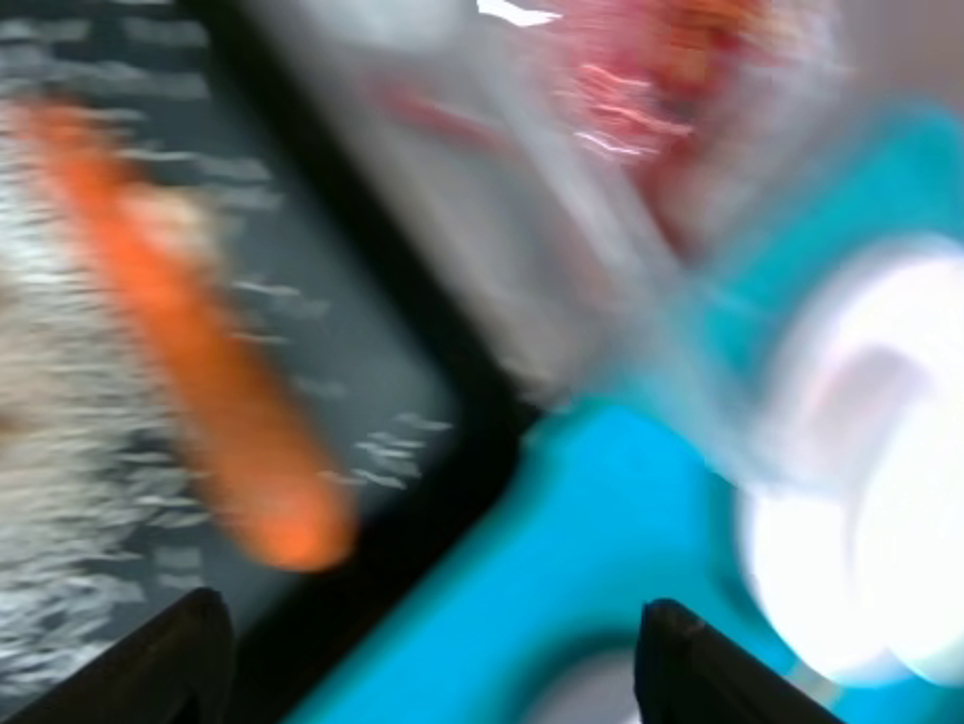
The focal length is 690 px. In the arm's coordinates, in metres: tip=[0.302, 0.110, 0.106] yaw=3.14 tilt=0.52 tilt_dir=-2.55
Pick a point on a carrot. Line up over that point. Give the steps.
Carrot: at (182, 391)
Spot straight below the gripper: (264, 439)
Offset right in the image ≈ -0.021 m
Offset up in the image ≈ 0.016 m
Image right, in the arm's axes = (cos(yaw), sin(yaw)) = (cos(3.14), sin(3.14)) = (-1.000, 0.002)
Image up, in the arm's axes = (-sin(yaw), cos(yaw)) = (-0.002, -1.000)
Move = offset right * image right + offset up * image up = -0.021 * (-1.000, 0.002) + 0.016 * (-0.002, -1.000) = (0.021, -0.016) m
Goal = tip + move = (0.302, 0.110) + (0.021, -0.016) = (0.323, 0.094) m
Distance to move = sqrt(0.021^2 + (-0.016)^2) = 0.026 m
Lined up before moving (within 0.02 m)? 0.026 >= 0.02, so no
